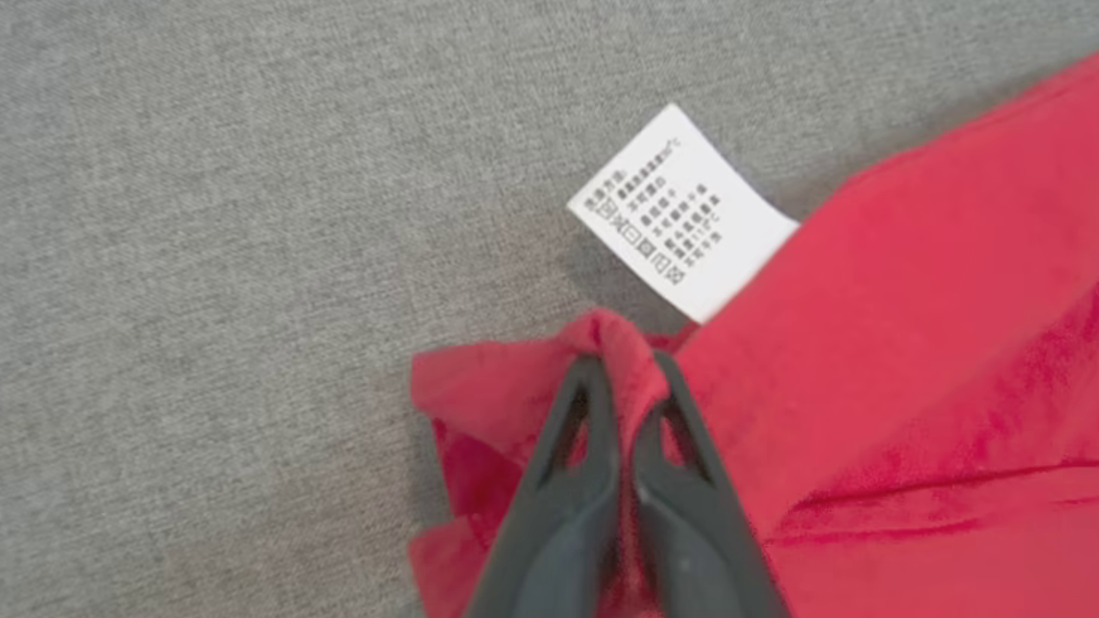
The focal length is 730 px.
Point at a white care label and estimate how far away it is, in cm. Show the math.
Location: (672, 208)
Opposite edges: (631, 268), (730, 167)
Size in pixels = sqrt((730 - 631)^2 + (268 - 167)^2) = 141 px
Actual size ≈ 2.6 cm
Distance from the camera = focal length * actual size / size in pixels = 730 * 2.6 / 141 = 13.5 cm
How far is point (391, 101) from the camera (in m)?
0.160
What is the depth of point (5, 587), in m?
0.134
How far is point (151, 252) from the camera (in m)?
0.145
